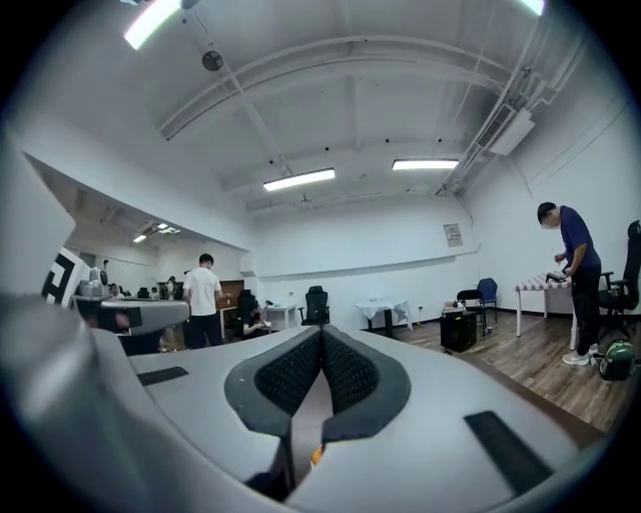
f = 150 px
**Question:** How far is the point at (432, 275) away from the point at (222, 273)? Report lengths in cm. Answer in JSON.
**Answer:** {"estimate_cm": 627.6}

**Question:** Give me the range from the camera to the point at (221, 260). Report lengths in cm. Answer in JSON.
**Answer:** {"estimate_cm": 480.4}

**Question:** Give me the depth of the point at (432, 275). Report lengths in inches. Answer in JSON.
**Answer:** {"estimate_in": 129.7}

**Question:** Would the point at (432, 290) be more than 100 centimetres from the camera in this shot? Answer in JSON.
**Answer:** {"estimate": true}

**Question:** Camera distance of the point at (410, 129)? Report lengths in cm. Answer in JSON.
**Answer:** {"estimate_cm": 212.5}

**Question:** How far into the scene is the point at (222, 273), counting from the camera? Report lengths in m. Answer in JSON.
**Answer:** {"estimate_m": 4.688}

